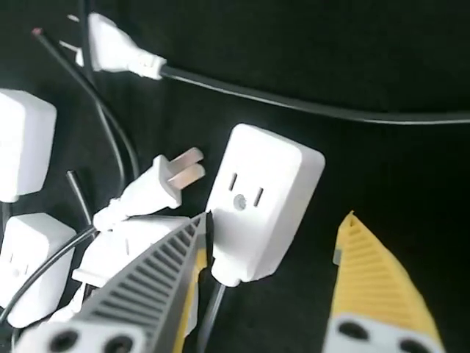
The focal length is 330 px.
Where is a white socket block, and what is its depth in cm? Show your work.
Pixel: (26, 117)
Edges: (28, 93), (28, 193)
Size in the image = 193 − 93 = 100 px
Real size ≈ 5.1 cm
Depth = focal length × real size ÷ size in the image = 330 × 5.1 ÷ 100 = 16.8 cm
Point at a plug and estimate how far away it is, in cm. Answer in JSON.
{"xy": [156, 191], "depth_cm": 13.2}
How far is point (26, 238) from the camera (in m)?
0.16
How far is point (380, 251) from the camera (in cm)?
9.9
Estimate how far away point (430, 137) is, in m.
0.11
